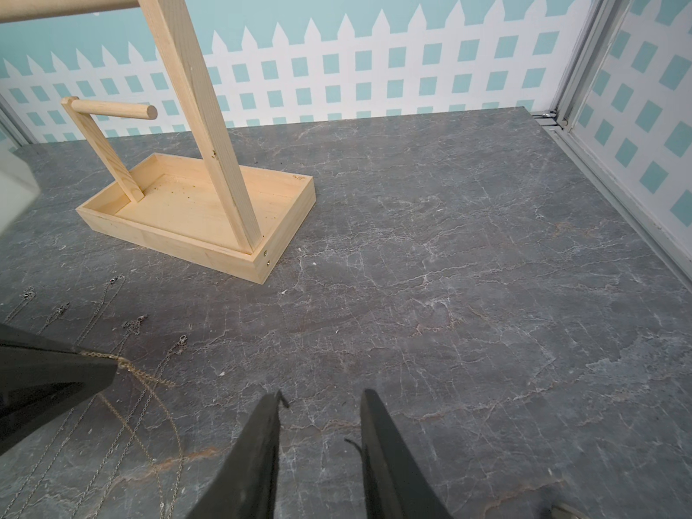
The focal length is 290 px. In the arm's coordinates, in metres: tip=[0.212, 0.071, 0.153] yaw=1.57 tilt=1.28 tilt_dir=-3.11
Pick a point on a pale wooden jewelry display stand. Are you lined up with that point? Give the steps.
Pale wooden jewelry display stand: at (198, 212)
Where the gripper would land, going straight down: (347, 502)
Gap right in the picture: about -0.200 m
Gap up in the picture: about 0.317 m
Picture right, in the arm's axes = (cos(yaw), sin(yaw)) = (cos(1.57), sin(1.57)) = (0.001, 1.000)
Picture up, in the arm's axes = (-sin(yaw), cos(yaw)) = (-1.000, 0.001)
Move = gap right * picture right + gap up * picture up = -0.200 * (0.001, 1.000) + 0.317 * (-1.000, 0.001) = (-0.317, -0.200) m
Target = tip + move = (0.212, 0.071) + (-0.317, -0.200) = (-0.105, -0.129) m
Length of the move = sqrt((-0.317)^2 + (-0.200)^2) = 0.375 m
Lined up (within 0.02 m)? 0.375 >= 0.02, so no
